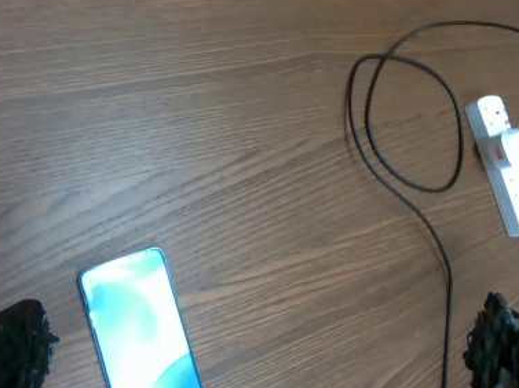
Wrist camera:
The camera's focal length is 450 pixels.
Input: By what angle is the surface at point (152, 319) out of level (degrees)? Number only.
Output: 1
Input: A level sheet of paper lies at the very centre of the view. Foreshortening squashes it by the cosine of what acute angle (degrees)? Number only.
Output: 27
